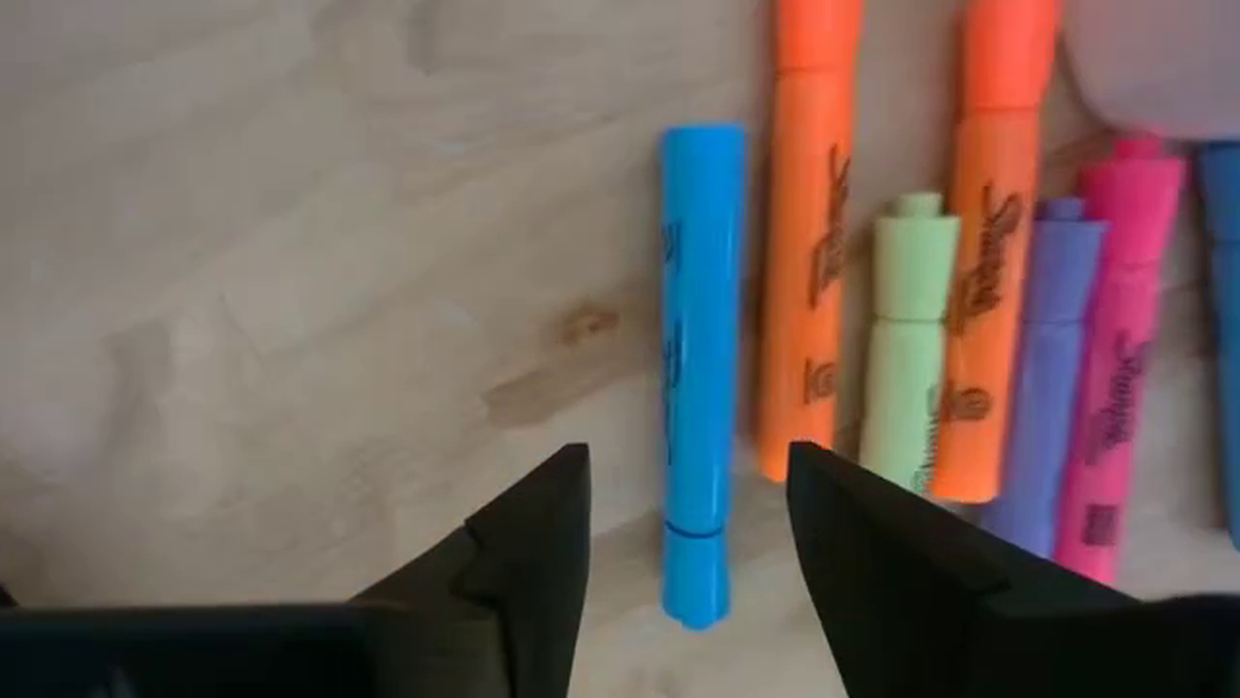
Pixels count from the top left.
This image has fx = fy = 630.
What's the physical length of the blue highlighter at pixel [700, 369]? Reply in plain English.

The longest visible dimension of the blue highlighter at pixel [700, 369] is 12.5 cm.

Edge to edge, how wide is the blue highlighter at pixel [700, 369]? Reply in plain English.

Side to side, the width of the blue highlighter at pixel [700, 369] is about 1.8 cm.

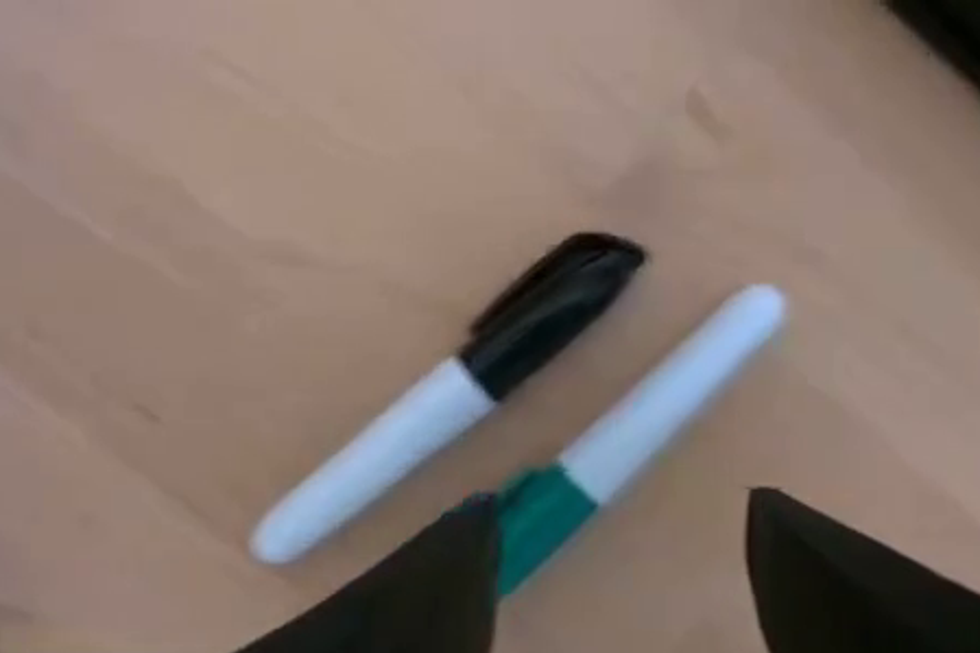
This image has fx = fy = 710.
What's the physical length of the black cap at pixel [557, 311]? Reply in plain English.

The longest visible dimension of the black cap at pixel [557, 311] is 3.8 cm.

